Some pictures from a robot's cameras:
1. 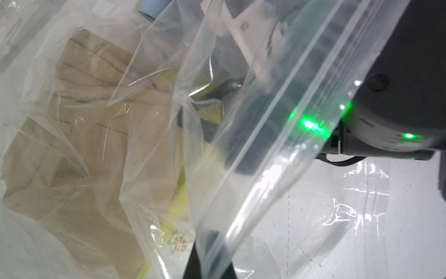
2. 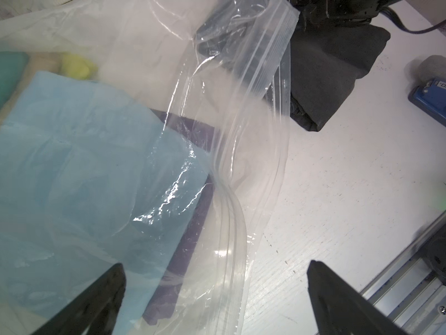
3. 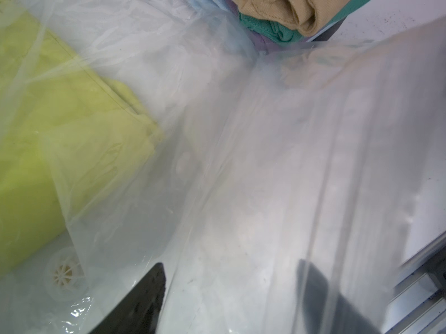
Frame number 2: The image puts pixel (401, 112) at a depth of 350mm.
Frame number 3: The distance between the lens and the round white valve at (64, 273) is 233mm.
